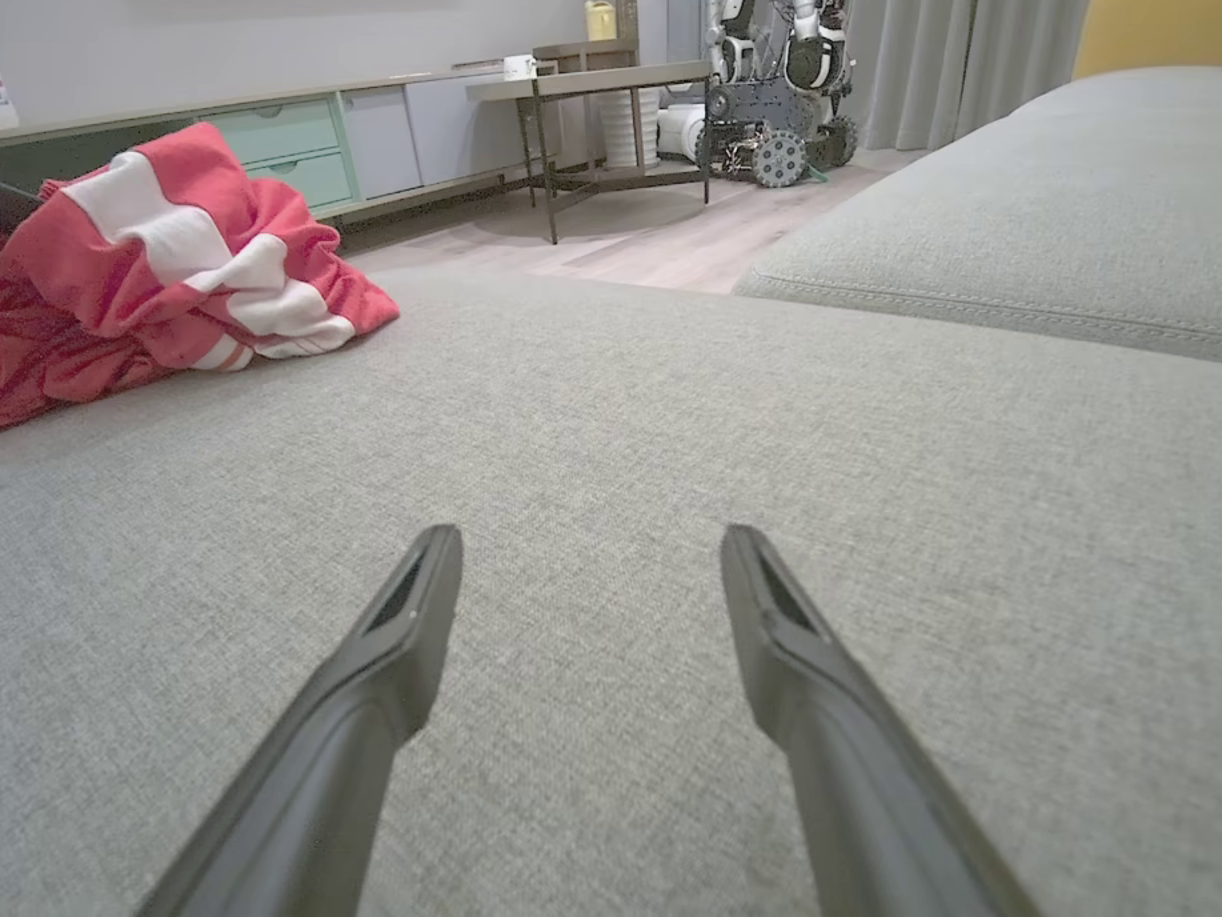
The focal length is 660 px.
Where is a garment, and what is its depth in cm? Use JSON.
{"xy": [169, 272], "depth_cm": 26.6}
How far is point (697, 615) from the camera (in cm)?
13.6
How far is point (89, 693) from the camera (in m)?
0.144
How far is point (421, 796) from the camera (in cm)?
11.2
